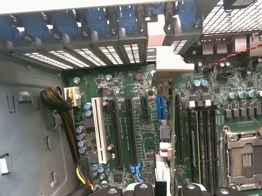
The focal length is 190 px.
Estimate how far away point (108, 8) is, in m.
0.124
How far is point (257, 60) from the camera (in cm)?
24.6
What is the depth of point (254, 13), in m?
0.161
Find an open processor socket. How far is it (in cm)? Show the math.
Pixel: (246, 160)
Opposite edges: (246, 131), (247, 189)
Size in pixels = sqrt((247 - 246)**2 + (189 - 131)**2) = 58 px
Physical size ~ 8.4 cm
Depth = focal length * physical size / size in pixels = 190 * 8.4 / 58 = 27.5 cm
